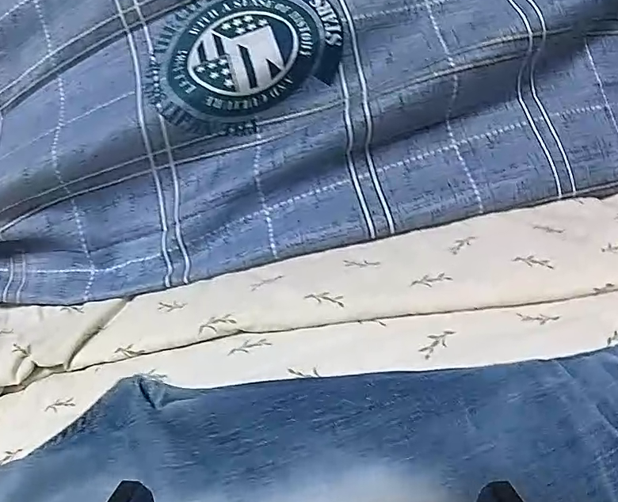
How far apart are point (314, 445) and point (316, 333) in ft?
0.342

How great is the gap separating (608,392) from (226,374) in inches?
8.28

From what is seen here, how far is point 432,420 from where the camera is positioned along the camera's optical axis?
19.1 cm

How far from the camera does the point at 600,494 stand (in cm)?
14.9

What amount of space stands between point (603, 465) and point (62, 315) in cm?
38.6

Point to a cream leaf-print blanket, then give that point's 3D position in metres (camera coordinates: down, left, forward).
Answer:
(393,288), at (0.024, -0.054, 0.310)

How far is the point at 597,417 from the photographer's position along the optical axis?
0.174 meters

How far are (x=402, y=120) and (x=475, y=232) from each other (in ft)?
0.335

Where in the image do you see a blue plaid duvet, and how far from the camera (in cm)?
(314,91), 37.8 cm

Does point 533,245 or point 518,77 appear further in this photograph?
point 518,77

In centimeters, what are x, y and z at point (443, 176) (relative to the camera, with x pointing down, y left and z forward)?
(-6.2, -10.4, 37.0)

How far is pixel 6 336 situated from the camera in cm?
34.3

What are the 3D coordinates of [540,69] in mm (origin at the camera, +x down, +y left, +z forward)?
(-168, -196, 370)

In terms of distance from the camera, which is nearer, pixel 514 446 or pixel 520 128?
pixel 514 446

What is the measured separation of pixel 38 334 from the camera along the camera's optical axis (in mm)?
344

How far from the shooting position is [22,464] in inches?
8.03

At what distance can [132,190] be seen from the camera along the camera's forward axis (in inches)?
14.97

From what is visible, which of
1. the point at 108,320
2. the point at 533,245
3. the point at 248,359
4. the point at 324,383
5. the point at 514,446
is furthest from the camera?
the point at 108,320

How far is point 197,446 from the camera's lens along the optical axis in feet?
0.669
